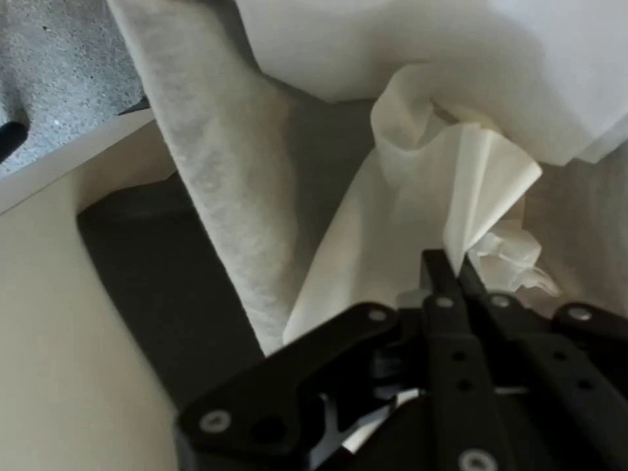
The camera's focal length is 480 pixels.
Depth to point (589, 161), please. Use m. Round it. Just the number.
0.16
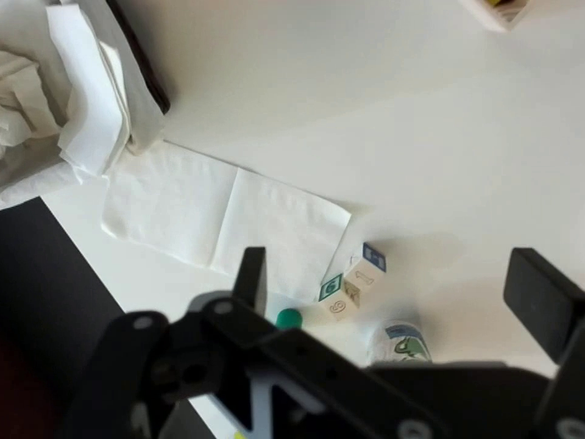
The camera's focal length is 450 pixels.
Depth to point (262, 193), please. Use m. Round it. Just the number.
0.44
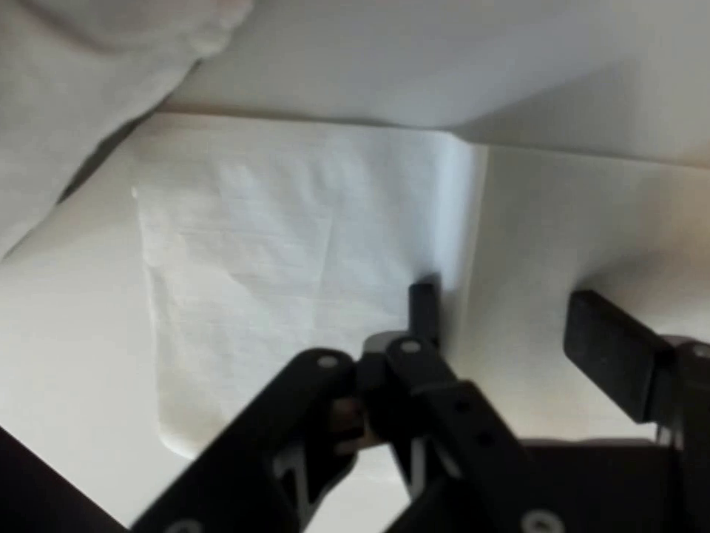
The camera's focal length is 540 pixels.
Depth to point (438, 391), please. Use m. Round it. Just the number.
0.10
